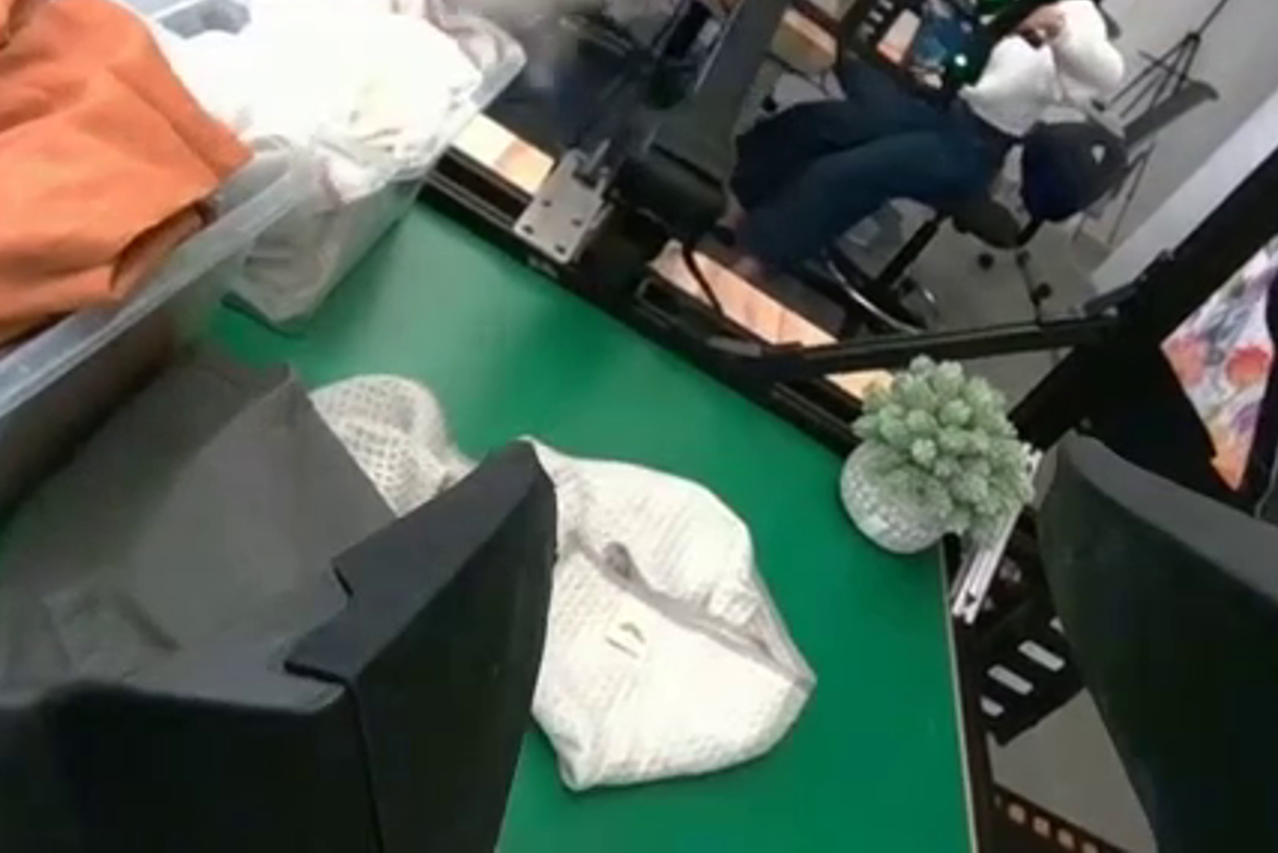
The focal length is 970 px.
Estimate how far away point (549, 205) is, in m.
0.828
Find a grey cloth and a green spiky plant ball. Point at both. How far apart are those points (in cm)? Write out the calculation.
Grey cloth: pixel (208, 504), depth ~ 47.1 cm
Green spiky plant ball: pixel (953, 462), depth ~ 83.0 cm
Difference in the image plane ~ 45.6 cm
Depth difference = 83.0 - 47.1 = 35.9 cm
Total distance = sqrt(difference in the image plane**2 + depth difference**2) = sqrt(45.6**2 + 35.9**2) = 58.0 cm
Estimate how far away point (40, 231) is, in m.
0.333
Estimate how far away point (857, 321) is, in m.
2.869
